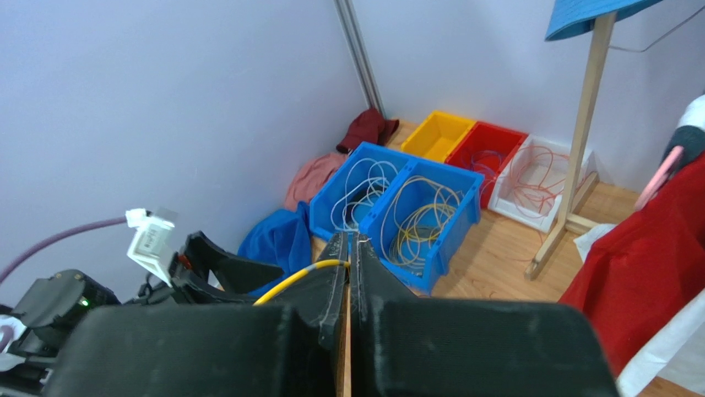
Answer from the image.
the spot at pixel x=62, y=250 z-depth	26 in
measured depth of the spot at pixel x=484, y=261	27 in
deeper object, the spot at pixel x=301, y=219 vs the spot at pixel x=285, y=366	the spot at pixel x=301, y=219
depth reading for the spot at pixel x=271, y=39	31 in
the spot at pixel x=484, y=261 to the spot at pixel x=275, y=128 dist	22 in
the spot at pixel x=318, y=246 depth estimate	33 in
